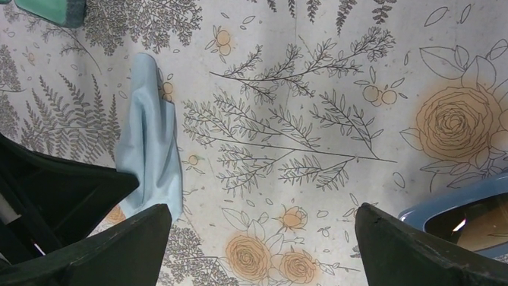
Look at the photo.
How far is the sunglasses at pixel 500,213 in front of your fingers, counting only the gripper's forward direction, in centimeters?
0.8 centimeters.

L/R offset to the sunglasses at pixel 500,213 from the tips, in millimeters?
Right: 121 millimeters.

